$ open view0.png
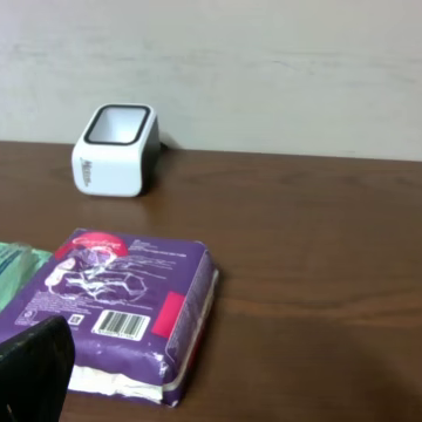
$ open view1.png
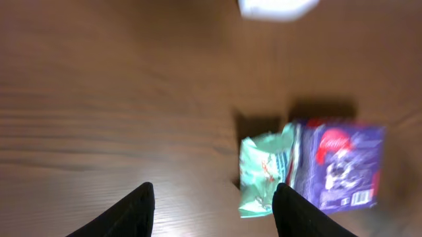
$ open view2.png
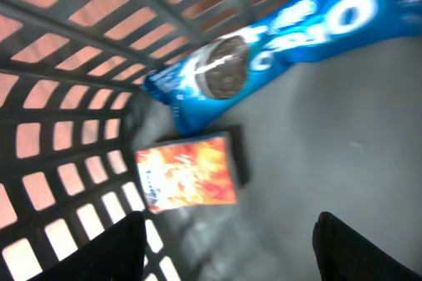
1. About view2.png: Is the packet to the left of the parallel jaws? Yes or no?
yes
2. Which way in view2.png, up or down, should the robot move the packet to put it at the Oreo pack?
up
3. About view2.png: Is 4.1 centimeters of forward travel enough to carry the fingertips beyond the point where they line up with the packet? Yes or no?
no
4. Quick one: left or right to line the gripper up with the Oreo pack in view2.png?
right
